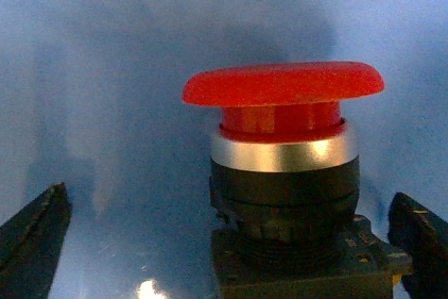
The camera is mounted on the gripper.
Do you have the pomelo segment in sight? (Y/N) N.
